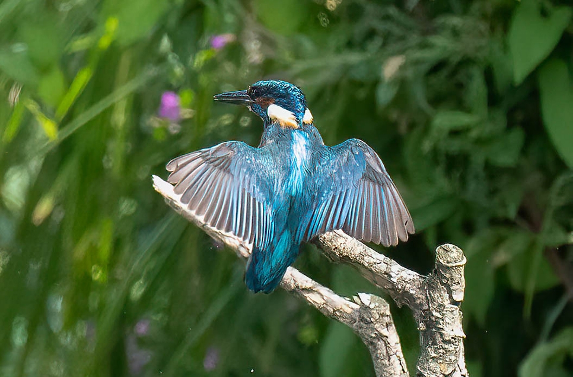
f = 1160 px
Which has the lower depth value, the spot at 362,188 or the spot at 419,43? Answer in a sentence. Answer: When the spot at 362,188 and the spot at 419,43 are compared by distance to the camera, the closer is the spot at 362,188.
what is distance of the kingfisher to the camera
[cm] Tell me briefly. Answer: The depth of the kingfisher is 70.7 cm.
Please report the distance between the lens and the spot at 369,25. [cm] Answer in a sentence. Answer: The image puts the spot at 369,25 at a depth of 106.0 cm.
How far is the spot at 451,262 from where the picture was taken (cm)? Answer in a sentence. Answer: The image puts the spot at 451,262 at a depth of 66.6 cm.
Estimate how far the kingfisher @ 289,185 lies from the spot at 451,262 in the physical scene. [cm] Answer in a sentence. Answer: A straight line from the spot at 451,262 to the kingfisher @ 289,185 would be 11.1 cm long.
